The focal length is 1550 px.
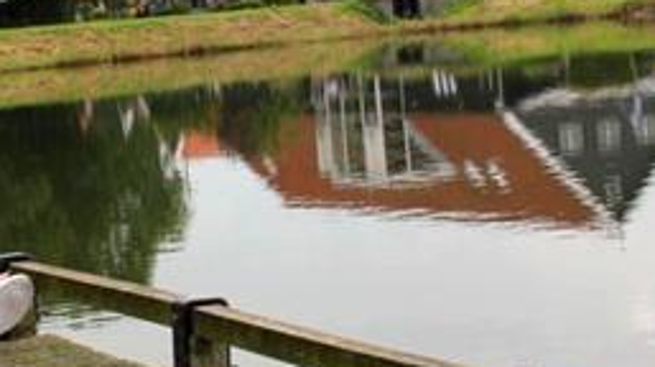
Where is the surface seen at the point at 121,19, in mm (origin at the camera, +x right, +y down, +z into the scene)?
(-6387, -5096, 47500)

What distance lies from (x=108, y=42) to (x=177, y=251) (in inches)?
1268

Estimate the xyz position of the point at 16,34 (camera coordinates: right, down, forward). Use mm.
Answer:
(-8494, -4075, 41695)

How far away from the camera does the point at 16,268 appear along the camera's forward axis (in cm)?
502

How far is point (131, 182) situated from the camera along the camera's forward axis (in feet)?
48.1

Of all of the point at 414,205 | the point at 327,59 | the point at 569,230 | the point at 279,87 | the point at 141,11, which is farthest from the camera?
the point at 141,11

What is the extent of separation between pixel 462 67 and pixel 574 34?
917 centimetres

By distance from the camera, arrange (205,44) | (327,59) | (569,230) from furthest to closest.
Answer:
(205,44)
(327,59)
(569,230)

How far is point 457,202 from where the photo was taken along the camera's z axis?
11.9 metres

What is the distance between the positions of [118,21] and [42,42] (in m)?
3.55

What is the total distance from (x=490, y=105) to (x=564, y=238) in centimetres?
1064

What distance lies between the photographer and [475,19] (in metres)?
43.6

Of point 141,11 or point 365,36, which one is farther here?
point 141,11

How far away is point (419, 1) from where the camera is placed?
45.8m

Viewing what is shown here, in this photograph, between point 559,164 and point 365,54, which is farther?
point 365,54

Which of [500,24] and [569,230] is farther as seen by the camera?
[500,24]

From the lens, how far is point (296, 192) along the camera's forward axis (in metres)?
13.3

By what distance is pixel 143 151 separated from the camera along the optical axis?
17.6m

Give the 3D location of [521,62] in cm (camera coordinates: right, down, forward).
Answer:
(354, -223, 2875)

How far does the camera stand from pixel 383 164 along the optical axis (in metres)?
14.8

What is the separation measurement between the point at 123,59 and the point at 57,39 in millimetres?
1886

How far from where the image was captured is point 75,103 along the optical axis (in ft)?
88.3

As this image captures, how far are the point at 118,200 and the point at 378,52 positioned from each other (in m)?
24.6
